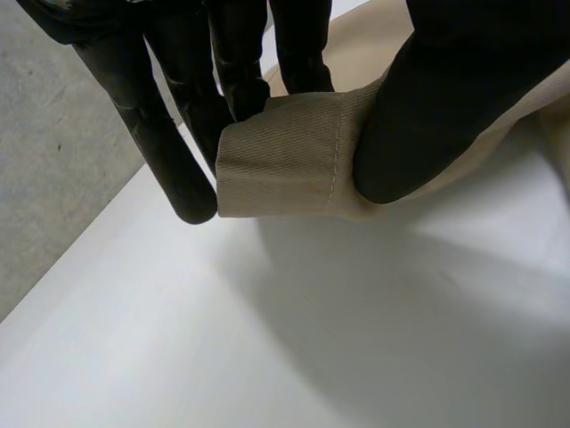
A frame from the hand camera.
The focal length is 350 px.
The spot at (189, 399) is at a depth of 0.212 m.
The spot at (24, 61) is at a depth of 0.446 m.
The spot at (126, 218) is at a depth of 0.441 m.
